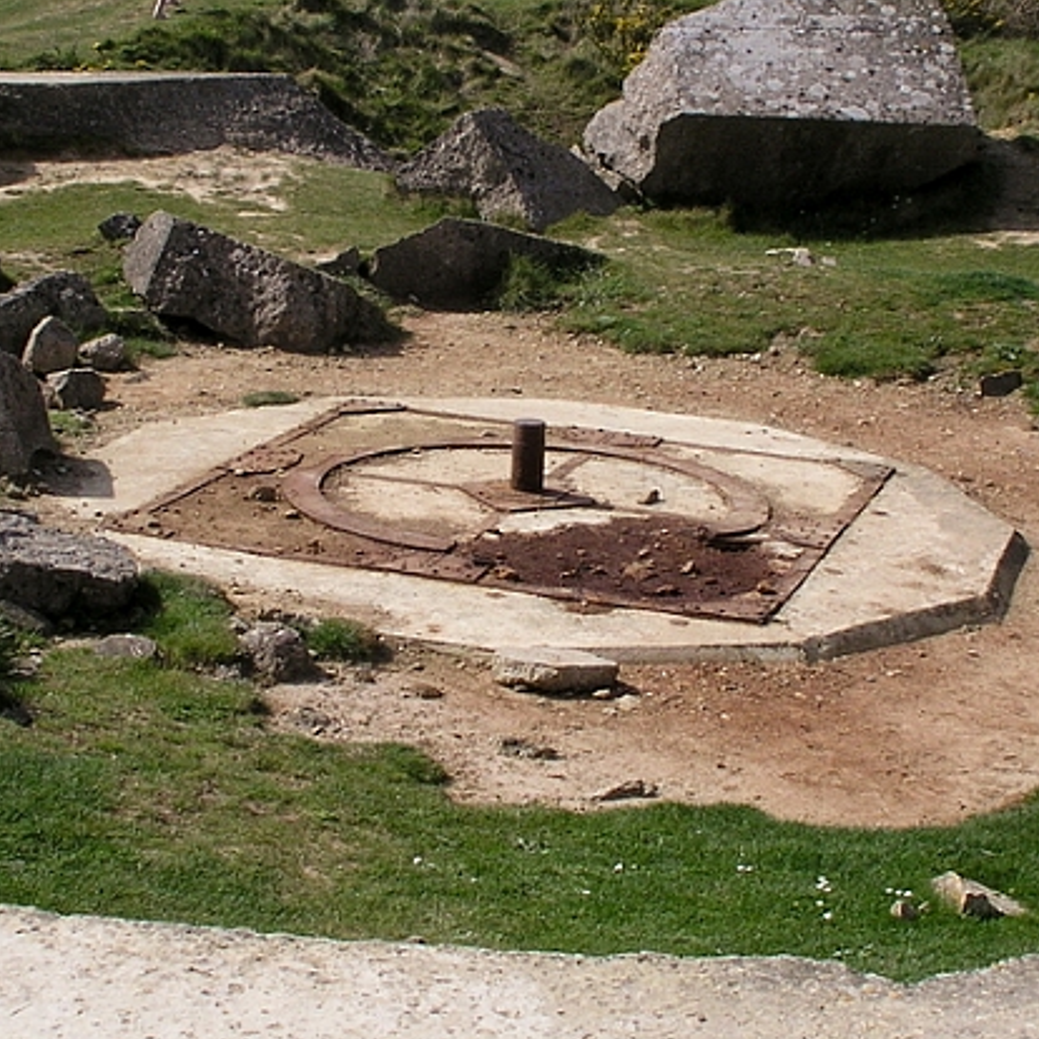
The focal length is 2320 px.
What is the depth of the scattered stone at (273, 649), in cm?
798.2
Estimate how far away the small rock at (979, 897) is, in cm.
621.9
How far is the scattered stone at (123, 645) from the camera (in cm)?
783.2
